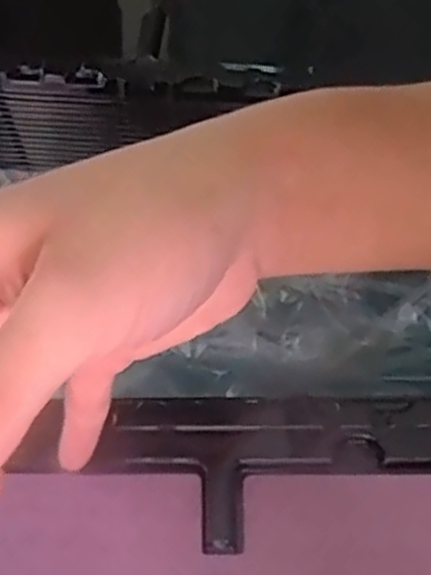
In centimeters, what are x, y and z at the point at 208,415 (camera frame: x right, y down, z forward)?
(-0.3, 5.0, 30.0)

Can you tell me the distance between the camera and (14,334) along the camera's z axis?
175 millimetres

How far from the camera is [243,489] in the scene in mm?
291

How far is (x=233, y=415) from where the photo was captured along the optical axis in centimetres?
30.0

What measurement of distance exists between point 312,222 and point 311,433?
96mm

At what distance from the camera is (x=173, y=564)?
0.28m

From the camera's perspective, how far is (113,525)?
11.14 inches

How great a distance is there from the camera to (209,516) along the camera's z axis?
28.5 centimetres

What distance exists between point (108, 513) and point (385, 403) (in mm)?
114

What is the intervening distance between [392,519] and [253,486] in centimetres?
5.2

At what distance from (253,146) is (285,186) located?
16 mm

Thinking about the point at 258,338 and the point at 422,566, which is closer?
the point at 422,566

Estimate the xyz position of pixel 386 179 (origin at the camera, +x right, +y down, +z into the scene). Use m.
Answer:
(0.055, -0.034, 0.244)

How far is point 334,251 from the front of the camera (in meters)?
0.25

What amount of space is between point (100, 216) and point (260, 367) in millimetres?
205

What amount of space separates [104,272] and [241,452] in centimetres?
13.8

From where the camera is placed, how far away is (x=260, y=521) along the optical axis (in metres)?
0.28

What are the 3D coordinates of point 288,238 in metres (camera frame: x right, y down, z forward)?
(0.023, -0.015, 0.236)

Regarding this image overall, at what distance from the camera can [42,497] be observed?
0.935ft
